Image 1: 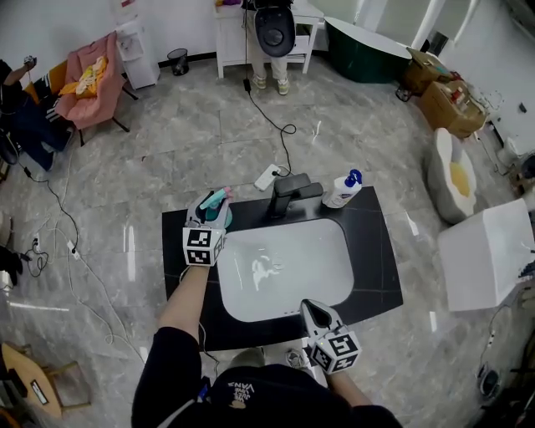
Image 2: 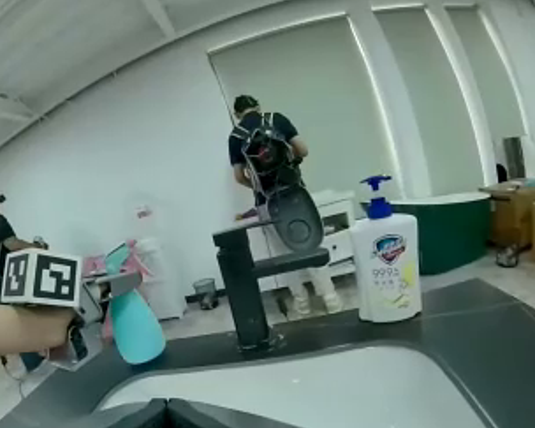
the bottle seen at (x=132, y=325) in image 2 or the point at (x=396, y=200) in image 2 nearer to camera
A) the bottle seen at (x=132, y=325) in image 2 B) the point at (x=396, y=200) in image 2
A)

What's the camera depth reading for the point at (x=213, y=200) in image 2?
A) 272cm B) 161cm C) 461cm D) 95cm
A)

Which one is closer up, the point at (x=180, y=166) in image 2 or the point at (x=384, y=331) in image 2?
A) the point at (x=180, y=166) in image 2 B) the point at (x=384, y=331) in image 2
B)

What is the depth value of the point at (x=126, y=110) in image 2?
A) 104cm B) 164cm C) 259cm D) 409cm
C)

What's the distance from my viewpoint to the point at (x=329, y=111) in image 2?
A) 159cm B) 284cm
B)

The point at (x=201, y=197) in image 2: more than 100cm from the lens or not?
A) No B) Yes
B)

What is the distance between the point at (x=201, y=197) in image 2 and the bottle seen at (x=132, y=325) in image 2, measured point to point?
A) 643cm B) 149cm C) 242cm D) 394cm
C)

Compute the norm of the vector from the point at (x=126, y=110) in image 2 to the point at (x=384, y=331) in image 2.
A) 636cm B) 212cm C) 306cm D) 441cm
C)

